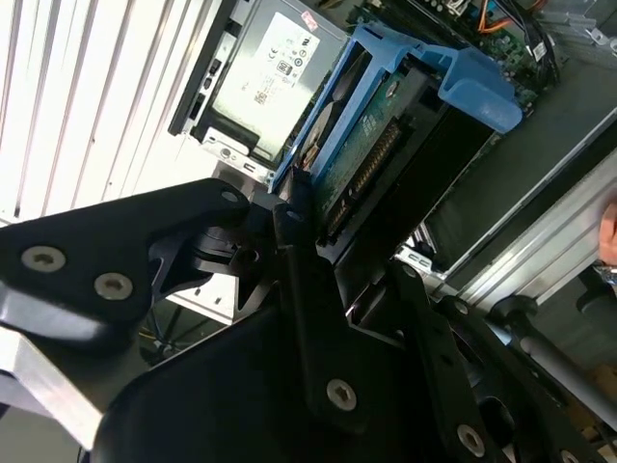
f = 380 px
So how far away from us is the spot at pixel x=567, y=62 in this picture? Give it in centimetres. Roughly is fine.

About 46 cm.

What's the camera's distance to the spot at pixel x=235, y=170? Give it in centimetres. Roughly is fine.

About 56 cm.

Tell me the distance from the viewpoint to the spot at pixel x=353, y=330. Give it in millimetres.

About 90 mm.

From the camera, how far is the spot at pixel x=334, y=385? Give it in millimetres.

About 66 mm.

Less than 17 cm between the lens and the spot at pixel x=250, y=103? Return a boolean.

False

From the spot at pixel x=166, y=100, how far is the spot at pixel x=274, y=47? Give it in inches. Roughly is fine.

About 10 in.

